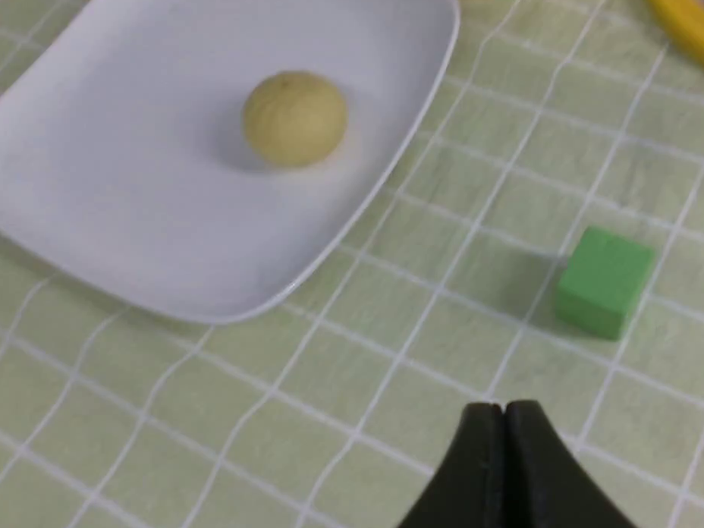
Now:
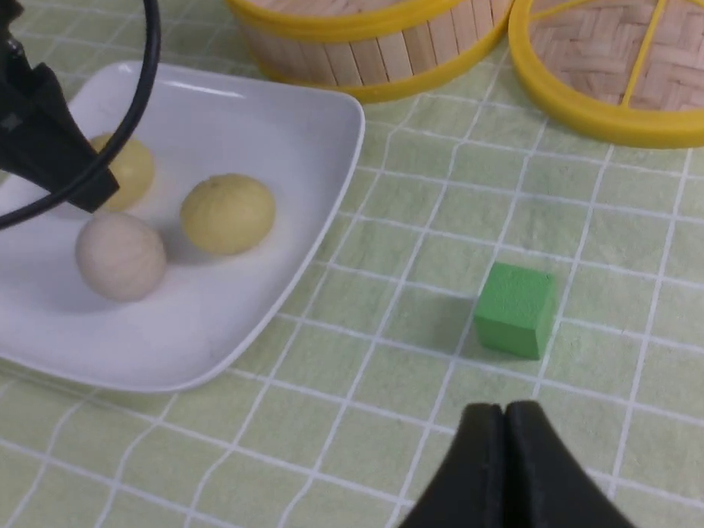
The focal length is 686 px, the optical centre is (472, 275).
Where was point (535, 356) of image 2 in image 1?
[614, 337]
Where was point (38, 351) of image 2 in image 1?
[79, 248]
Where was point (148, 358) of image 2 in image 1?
[194, 273]
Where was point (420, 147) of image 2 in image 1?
[510, 62]
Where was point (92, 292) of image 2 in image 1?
[138, 187]
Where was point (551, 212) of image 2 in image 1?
[653, 165]
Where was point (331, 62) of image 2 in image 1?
out of view
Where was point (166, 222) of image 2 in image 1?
[227, 117]
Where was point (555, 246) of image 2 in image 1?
[655, 206]
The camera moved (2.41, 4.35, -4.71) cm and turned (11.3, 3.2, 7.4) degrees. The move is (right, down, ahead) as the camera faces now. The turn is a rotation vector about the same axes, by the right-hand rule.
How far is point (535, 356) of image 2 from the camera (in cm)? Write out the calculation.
Match in image 1: (614, 337)
Lens distortion: small
Without the rotation = (614, 337) rotated by (-11.3, -3.2, -7.4) degrees = (595, 459)
Shift in y = 459 − 356 = 103 px
Pixels from centre = 459 − 275 = 184 px
Depth = (focal length × move down − pixels from centre × move ahead) ÷ shift = (686 × 4.35 − 184 × (-4.71)) ÷ 103 = (2984.1 − (-866.64)) ÷ 103 = 3850.74 ÷ 103 = 37.4 cm
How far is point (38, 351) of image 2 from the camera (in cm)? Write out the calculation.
Match in image 1: (79, 248)
Lens distortion: small
Without the rotation = (79, 248) rotated by (-11.3, -3.2, -7.4) degrees = (27, 442)
Shift in y = 442 − 351 = 91 px
Pixels from centre = 442 − 275 = 167 px
Depth = (focal length × move down − pixels from centre × move ahead) ÷ shift = (686 × 4.35 − 167 × (-4.71)) ÷ 91 = (2984.1 − (-786.57)) ÷ 91 = 3770.67 ÷ 91 = 41.4 cm
